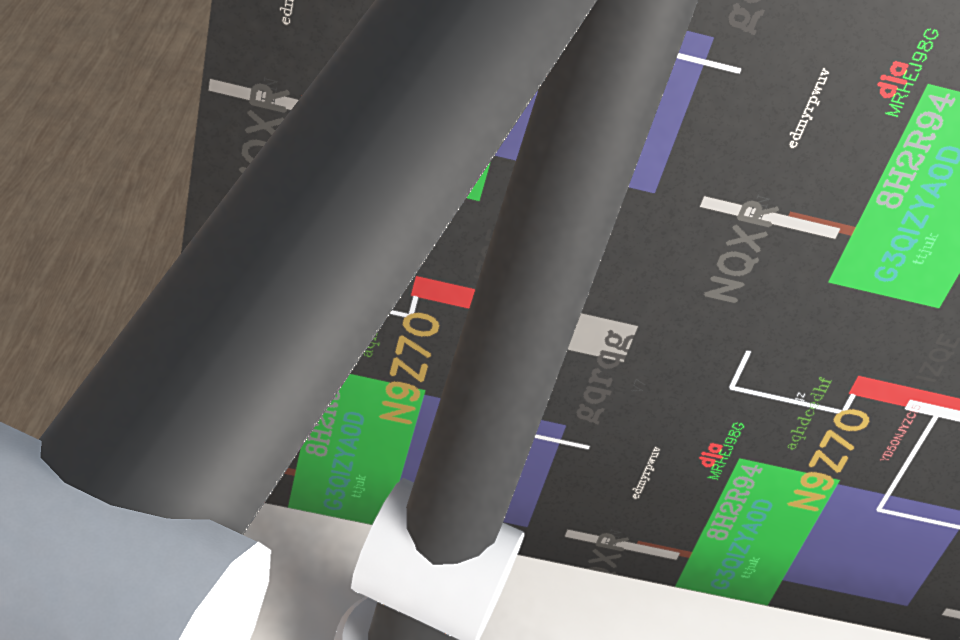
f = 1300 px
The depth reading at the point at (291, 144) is 0.344 m.
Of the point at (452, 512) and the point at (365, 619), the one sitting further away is the point at (365, 619).
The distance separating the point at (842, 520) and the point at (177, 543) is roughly 0.833 m.
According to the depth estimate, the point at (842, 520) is 1.036 m from the camera.
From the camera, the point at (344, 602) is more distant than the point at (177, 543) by 0.570 m.
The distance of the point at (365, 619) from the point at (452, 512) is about 0.149 m.
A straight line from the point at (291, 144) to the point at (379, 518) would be 0.416 m long.
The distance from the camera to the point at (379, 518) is 0.729 m.
